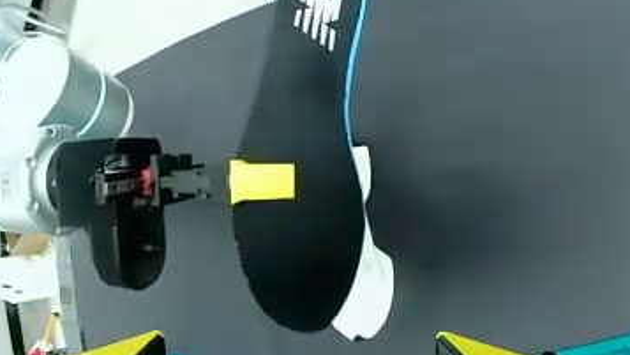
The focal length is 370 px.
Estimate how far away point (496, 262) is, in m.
0.46
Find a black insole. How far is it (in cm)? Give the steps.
Position in the image: (299, 246)
Edge pixels: (241, 140), (349, 141)
Size in pixels = sqrt((349 - 241)^2 + (141 - 140)^2) = 108 px
Real size ≈ 7.1 cm
Distance from the camera = focal length * real size / size in pixels = 370 * 7.1 / 108 = 24.3 cm
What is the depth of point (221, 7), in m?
1.67
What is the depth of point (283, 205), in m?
0.24
